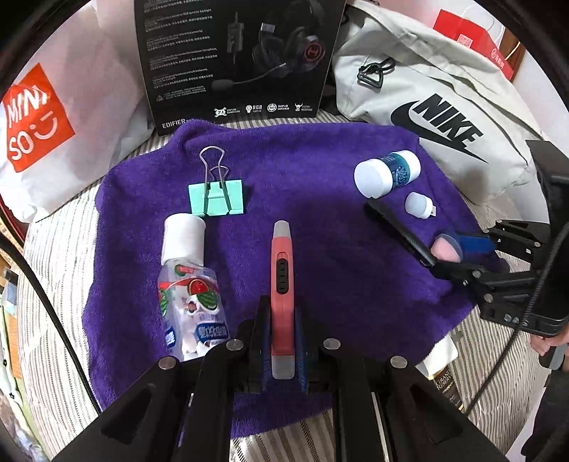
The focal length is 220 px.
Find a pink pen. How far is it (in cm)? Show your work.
Pixel: (281, 249)
Edge pixels: (271, 300), (293, 300)
Apparent size = 293 - 271 = 22 px
True size ≈ 1.2 cm
Depth = focal length × true size / apparent size = 220 × 1.2 / 22 = 12.0 cm
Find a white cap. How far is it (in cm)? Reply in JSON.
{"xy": [184, 230], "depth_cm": 12.9}
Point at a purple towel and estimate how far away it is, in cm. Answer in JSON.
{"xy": [376, 300], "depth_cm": 14.9}
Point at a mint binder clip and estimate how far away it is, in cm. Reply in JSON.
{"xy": [210, 198], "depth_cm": 15.6}
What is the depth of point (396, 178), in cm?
17.2
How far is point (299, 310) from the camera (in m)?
0.104
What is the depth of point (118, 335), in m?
0.096
